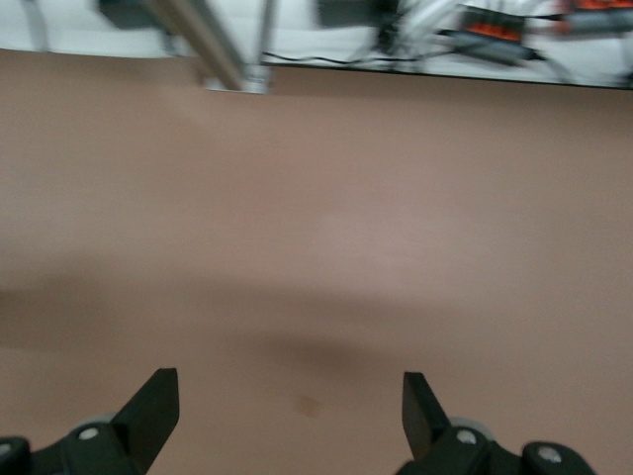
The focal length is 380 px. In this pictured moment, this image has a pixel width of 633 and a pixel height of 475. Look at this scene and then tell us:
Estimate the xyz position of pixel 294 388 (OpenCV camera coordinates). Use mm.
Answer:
(-33, 201, 514)

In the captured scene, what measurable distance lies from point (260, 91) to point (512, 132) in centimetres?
34.9

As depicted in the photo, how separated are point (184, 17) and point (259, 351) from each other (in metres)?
0.402

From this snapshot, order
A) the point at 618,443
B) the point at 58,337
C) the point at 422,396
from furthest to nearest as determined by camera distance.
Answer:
the point at 58,337 > the point at 618,443 > the point at 422,396

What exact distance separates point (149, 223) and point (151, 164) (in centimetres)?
8.7

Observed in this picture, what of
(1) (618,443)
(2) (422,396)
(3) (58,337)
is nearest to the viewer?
(2) (422,396)

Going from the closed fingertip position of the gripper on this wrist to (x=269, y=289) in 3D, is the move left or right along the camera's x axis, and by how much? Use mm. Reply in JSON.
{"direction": "left", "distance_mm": 57}

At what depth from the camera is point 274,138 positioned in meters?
0.542

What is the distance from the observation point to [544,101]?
1.624ft

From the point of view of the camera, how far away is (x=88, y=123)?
585 mm

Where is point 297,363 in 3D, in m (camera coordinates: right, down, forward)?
(-0.029, 0.168, 0.516)

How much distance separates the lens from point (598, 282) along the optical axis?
1.546 feet

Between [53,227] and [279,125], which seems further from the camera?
[53,227]

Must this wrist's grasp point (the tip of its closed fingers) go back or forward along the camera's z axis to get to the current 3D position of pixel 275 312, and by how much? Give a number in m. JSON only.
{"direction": "forward", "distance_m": 0.361}

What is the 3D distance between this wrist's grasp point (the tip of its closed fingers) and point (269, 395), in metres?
0.389

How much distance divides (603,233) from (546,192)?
0.084 m

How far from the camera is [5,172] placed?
1.966ft

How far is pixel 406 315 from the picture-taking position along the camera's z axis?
500mm

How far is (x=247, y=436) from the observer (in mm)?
518

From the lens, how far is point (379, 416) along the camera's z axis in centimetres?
49.6

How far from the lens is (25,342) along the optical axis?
57.4 cm

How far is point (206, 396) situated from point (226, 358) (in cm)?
6.0

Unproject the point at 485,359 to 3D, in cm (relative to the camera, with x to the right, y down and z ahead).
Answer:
(21.1, 15.3, 48.3)

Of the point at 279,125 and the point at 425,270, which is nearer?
the point at 425,270

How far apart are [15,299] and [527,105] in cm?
79.1

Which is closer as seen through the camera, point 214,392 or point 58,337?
point 214,392

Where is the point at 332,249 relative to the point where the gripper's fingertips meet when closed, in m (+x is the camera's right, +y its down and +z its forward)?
(0.029, -0.045, 0.356)
